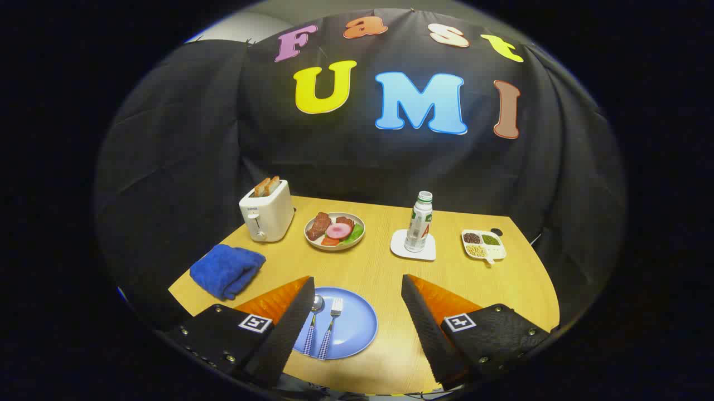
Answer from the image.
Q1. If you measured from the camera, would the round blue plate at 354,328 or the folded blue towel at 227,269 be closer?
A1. the round blue plate

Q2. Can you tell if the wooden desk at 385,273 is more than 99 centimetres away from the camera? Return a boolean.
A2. false

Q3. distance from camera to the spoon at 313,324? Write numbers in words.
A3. twenty-nine centimetres

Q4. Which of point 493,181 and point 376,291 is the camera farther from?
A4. point 493,181

